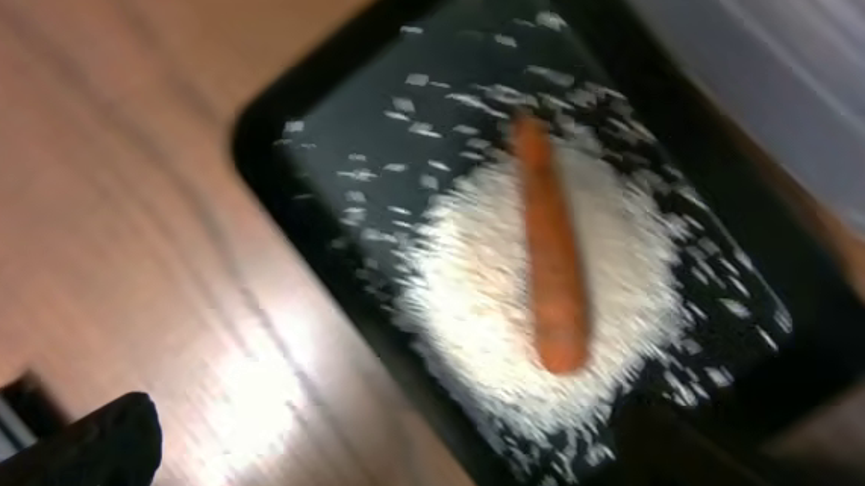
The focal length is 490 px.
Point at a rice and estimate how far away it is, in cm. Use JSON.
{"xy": [503, 326], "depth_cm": 25.8}
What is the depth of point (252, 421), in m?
0.280
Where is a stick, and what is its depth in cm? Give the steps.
Location: (552, 258)
Opposite edges: (536, 119), (567, 373)
Apparent size = √((567 - 536)² + (373 - 119)²) = 256 px
True size ≈ 12.4 cm
Distance = focal length · true size / apparent size = 490 · 12.4 / 256 = 23.7 cm
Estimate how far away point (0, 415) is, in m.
0.273
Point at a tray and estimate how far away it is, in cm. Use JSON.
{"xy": [335, 137], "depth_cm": 26.3}
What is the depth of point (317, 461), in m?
0.278
